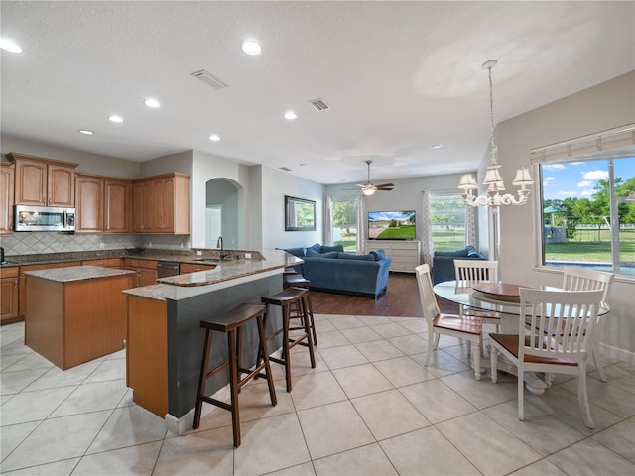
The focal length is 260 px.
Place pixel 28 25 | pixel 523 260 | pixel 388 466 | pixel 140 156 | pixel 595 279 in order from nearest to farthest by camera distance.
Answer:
1. pixel 388 466
2. pixel 28 25
3. pixel 595 279
4. pixel 523 260
5. pixel 140 156

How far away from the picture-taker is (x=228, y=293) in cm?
211

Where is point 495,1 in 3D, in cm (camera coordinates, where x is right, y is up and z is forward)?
(114, 151, 168)

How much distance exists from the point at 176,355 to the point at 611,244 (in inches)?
174

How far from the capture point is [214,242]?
6969 millimetres

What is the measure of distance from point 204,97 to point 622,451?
4360mm

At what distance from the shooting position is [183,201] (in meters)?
4.76

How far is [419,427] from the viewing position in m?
1.77

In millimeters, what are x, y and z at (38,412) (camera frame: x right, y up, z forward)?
(-2007, -1251, 1895)

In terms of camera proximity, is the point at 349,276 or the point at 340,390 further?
the point at 349,276

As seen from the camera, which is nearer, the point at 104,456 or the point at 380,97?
the point at 104,456

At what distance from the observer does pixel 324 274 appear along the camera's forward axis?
214 inches

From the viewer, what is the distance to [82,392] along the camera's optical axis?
6.99 feet

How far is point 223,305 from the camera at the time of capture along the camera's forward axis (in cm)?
205

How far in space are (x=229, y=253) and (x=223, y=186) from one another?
115 inches

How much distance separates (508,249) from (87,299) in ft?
16.2

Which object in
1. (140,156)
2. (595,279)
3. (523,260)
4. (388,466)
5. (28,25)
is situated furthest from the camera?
(140,156)

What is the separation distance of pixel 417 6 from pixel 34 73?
329 cm

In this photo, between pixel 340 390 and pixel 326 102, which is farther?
pixel 326 102

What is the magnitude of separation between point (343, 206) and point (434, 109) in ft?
18.9

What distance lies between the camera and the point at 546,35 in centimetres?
198

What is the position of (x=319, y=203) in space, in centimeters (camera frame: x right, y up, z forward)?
(8, 113, 871)

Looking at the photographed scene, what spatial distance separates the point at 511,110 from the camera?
129 inches
